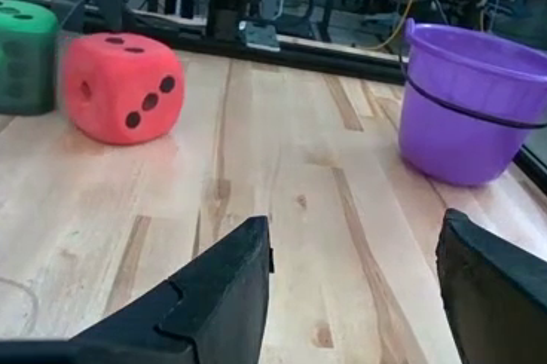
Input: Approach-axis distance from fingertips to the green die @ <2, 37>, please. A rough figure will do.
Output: 316 mm
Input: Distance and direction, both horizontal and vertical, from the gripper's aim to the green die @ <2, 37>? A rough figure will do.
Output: left by 272 mm / up by 9 mm
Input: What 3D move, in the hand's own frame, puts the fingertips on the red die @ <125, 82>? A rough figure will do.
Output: left by 171 mm / down by 28 mm / forward by 312 mm
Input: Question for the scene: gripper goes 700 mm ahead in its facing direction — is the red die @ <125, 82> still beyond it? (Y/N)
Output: N
